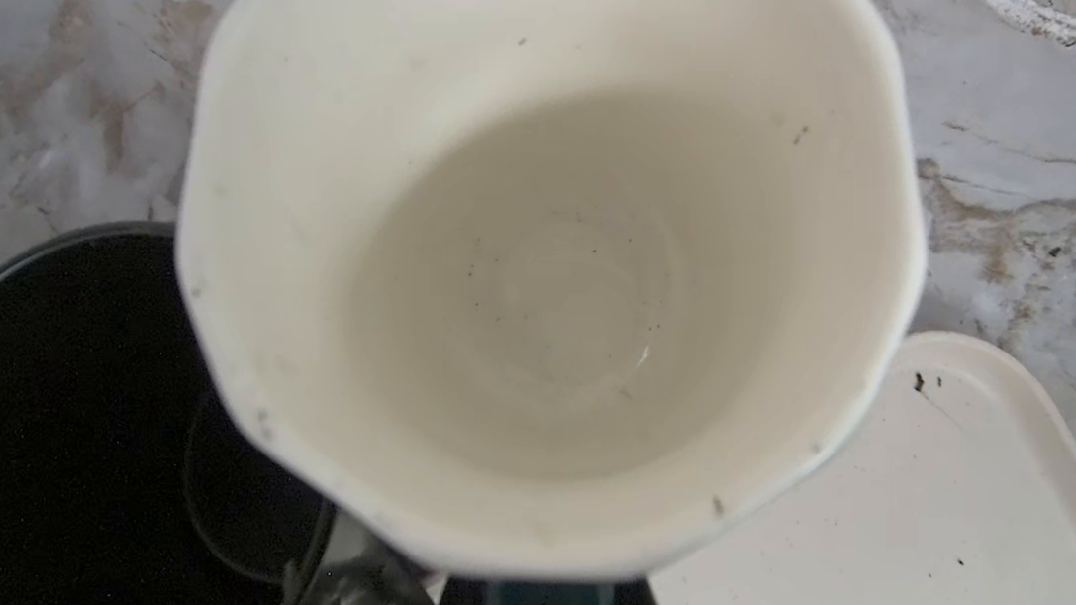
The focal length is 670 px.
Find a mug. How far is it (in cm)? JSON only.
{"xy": [658, 58], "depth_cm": 10.4}
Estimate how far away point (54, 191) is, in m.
0.227
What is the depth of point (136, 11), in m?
0.243
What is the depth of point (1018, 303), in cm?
21.8
